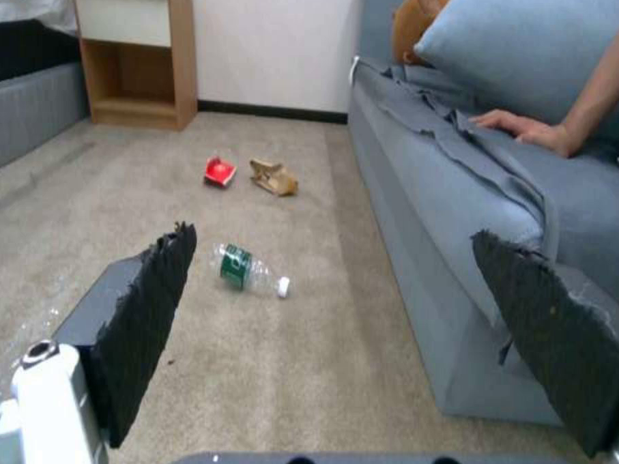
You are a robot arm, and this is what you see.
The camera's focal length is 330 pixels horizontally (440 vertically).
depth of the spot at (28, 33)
Roughly 120.4 cm.

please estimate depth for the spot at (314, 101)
It's roughly 180.3 cm from the lens.

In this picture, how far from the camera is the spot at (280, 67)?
Approximately 174.5 cm.

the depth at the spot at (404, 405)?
The depth is 55.9 cm.

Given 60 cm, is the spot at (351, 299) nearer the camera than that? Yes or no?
no

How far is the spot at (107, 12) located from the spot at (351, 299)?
It comes to 134.7 cm.

